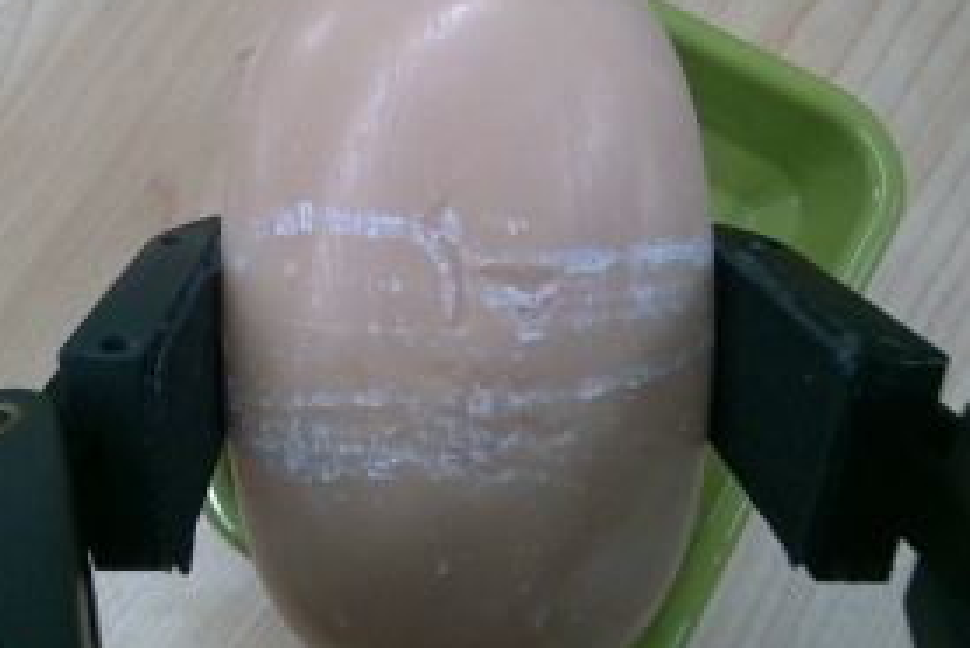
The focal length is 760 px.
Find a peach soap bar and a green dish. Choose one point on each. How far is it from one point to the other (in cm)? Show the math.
Peach soap bar: at (467, 316), depth ≈ 7.4 cm
Green dish: at (814, 159), depth ≈ 14.8 cm
Offset across the image ≈ 8.0 cm
Depth offset = 14.8 − 7.4 = 7.4 cm
Total distance = √(offset across the image² + depth offset²) = √(8.0² + 7.4²) = 10.9 cm
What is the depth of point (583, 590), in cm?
7.9
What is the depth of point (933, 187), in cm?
17.2
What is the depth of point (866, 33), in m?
0.18
